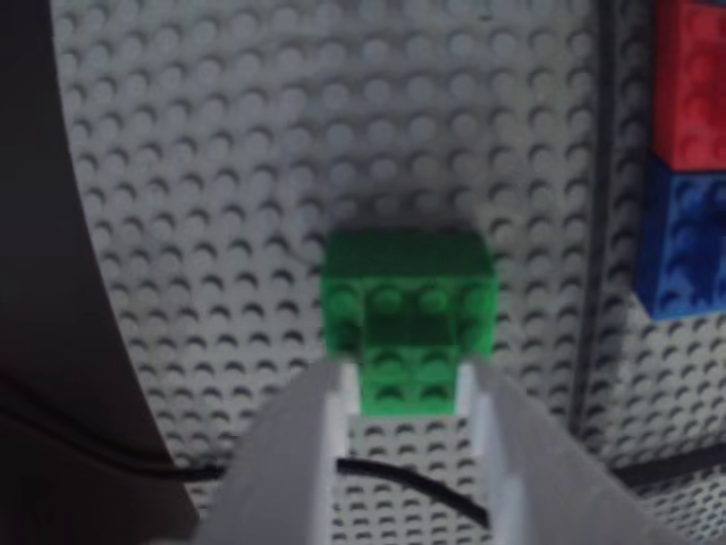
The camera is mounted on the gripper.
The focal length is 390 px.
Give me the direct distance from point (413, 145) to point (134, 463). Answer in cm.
19.1 cm

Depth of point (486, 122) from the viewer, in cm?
12.7 cm

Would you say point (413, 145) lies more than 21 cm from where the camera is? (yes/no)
No

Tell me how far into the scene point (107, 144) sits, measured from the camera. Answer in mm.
134 mm

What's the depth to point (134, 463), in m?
0.193 m

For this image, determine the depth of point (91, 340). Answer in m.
0.167 m

